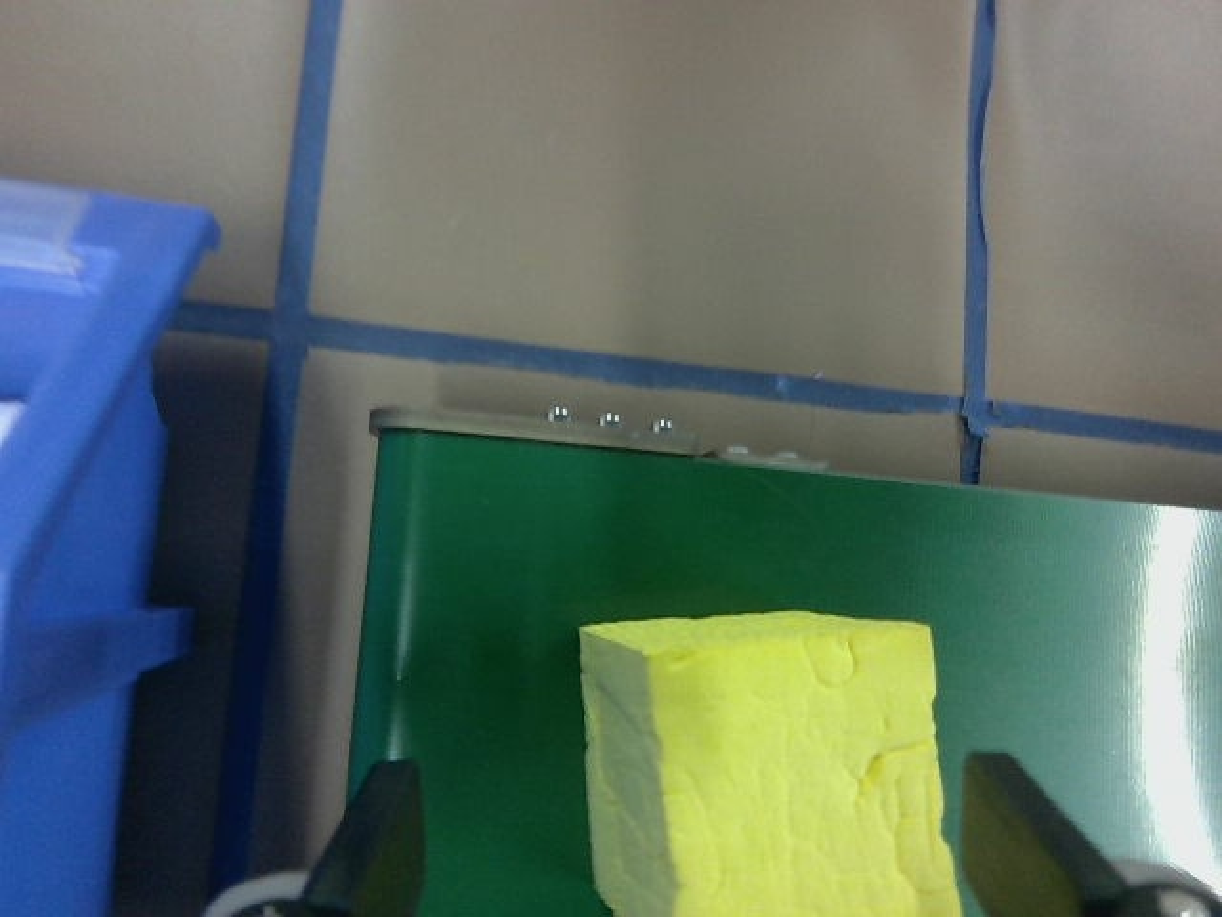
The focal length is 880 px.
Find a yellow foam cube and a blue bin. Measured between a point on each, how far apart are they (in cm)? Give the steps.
Yellow foam cube: at (766, 782), depth ≈ 15.9 cm
Blue bin: at (96, 266), depth ≈ 20.2 cm
Gap across the image ≈ 17.9 cm
Depth gap = 20.2 − 15.9 = 4.3 cm
Straight-line distance = √(gap across the image² + depth gap²) = √(17.9² + 4.3²) = 18.4 cm
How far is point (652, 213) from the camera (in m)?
0.31
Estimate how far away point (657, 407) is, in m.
0.30
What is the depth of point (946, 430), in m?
0.33
